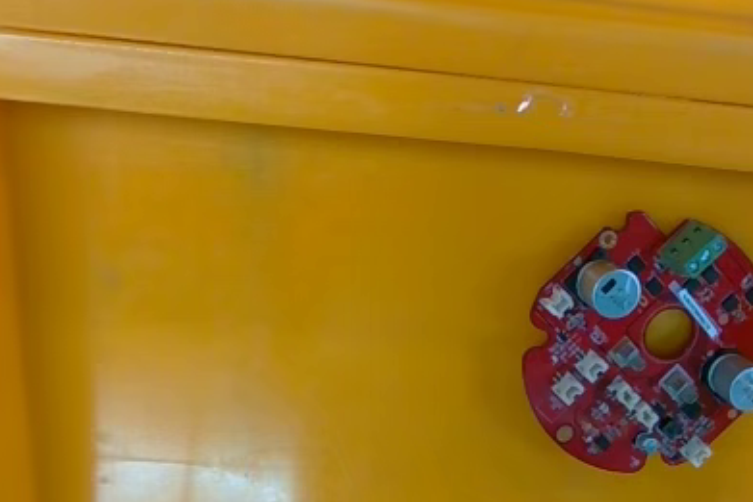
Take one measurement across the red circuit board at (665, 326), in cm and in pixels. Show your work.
True size ≈ 9.0 cm
Opposite edges: (553, 439), (741, 251)
Apparent size = √((741 - 553)² + (439 - 251)²) = 266 px
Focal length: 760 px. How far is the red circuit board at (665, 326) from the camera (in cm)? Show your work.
Distance = focal length · true size / apparent size = 760 · 9.0 / 266 = 25.7 cm
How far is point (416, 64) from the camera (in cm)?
16.8
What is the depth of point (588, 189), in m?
0.247
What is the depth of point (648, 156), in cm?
17.9
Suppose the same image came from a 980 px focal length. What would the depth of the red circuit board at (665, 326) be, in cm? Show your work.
Distance = focal length · true size / apparent size = 980 · 9.0 / 266 = 33.2 cm
